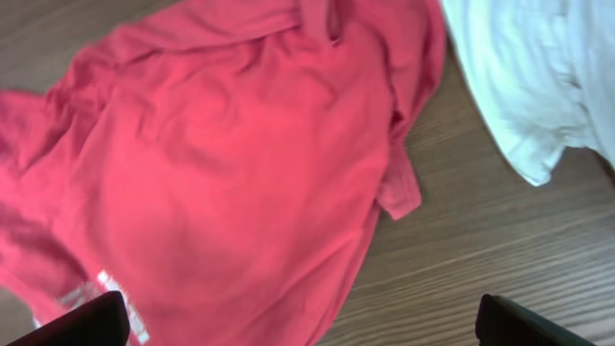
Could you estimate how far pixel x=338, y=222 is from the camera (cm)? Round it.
roughly 39 centimeters

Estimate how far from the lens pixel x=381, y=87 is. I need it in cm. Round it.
roughly 37 centimeters

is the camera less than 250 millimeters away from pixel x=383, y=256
nope

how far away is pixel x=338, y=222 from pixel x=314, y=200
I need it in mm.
roughly 35 millimeters

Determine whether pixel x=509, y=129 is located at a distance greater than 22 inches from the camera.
nope

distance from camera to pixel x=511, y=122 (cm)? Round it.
roughly 35 centimeters

